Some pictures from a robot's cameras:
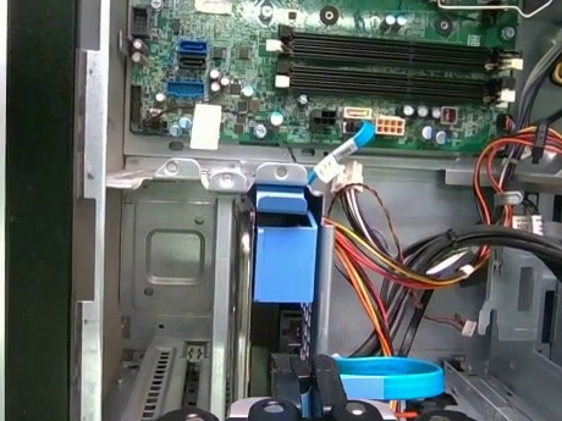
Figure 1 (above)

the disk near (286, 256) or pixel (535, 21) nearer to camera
The disk near (286, 256).
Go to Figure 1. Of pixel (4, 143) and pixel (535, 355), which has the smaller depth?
Pixel (4, 143).
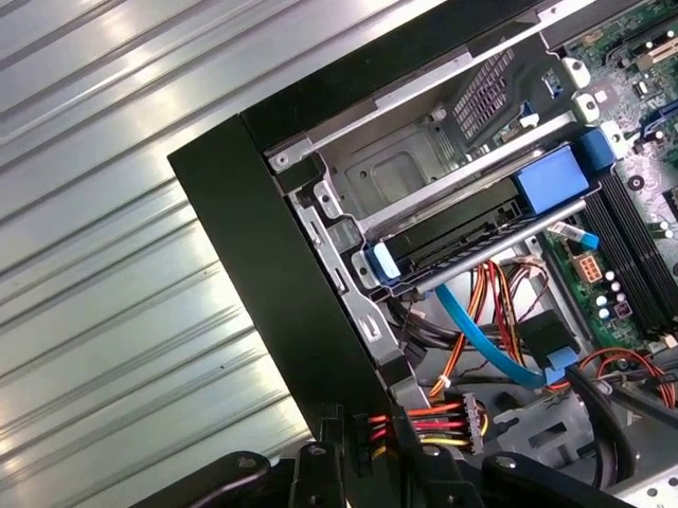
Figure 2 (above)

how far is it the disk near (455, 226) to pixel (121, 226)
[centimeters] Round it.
~29 cm.
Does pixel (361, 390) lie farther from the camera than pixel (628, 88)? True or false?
False.
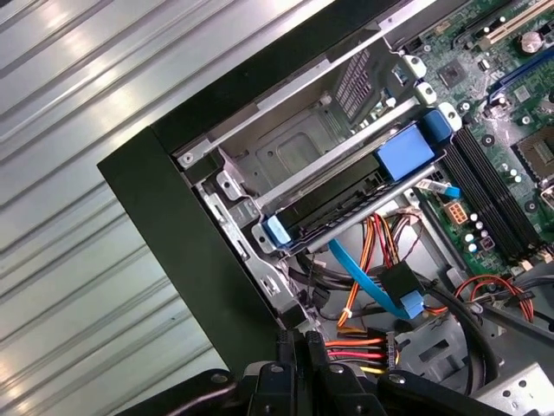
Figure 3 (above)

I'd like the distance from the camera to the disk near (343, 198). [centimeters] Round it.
~19 cm.
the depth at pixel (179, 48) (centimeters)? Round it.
~36 cm.
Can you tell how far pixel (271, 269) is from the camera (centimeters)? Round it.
~18 cm.
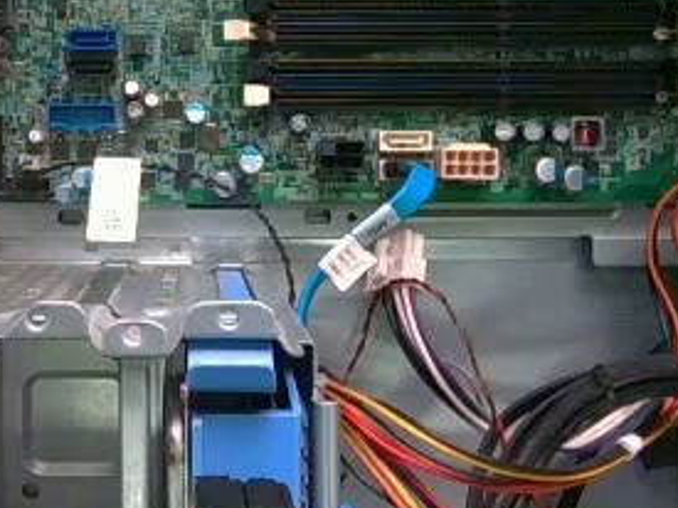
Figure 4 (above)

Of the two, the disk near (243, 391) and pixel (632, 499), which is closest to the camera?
The disk near (243, 391).
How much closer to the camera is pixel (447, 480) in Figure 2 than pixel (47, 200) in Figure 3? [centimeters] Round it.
27 cm.
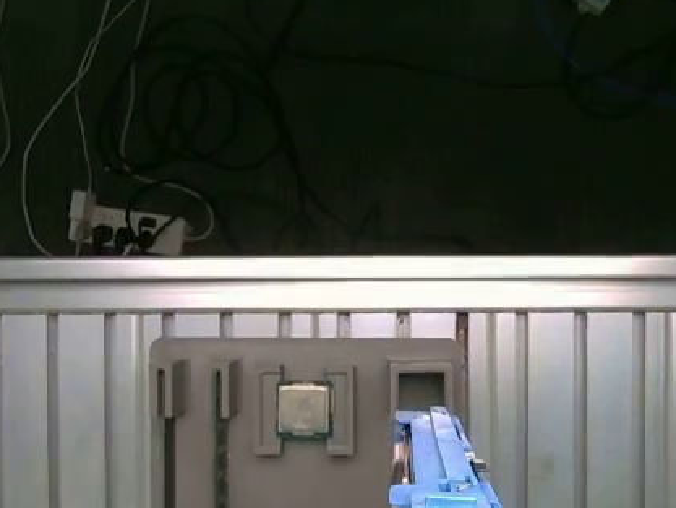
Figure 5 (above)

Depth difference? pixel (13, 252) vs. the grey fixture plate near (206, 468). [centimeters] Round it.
~92 cm.
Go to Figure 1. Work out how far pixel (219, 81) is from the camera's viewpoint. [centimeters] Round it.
~29 cm.
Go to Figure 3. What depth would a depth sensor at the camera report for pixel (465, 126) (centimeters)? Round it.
~32 cm.
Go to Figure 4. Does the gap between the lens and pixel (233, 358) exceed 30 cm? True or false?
False.
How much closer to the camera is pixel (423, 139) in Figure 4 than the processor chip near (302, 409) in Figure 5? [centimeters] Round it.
9 cm.
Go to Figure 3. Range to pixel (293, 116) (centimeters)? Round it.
~34 cm.
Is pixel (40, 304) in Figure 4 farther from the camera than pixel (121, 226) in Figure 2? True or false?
False.
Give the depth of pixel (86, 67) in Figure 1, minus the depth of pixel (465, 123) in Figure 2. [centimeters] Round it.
-17 cm.
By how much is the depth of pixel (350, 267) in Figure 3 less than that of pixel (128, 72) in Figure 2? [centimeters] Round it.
12 cm.
